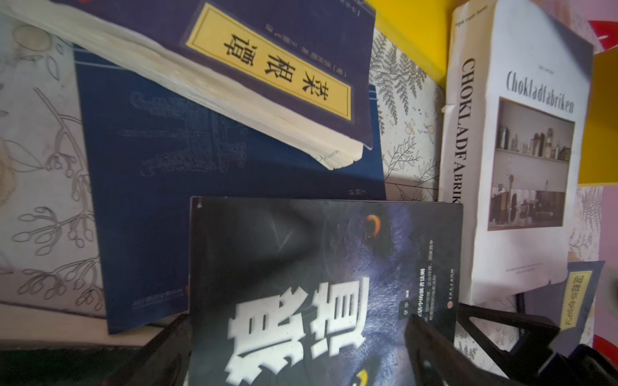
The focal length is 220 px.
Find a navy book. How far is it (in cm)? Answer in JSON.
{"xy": [166, 150], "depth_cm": 11.6}
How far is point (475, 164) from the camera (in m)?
0.188
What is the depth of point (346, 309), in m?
0.141
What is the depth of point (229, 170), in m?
0.125
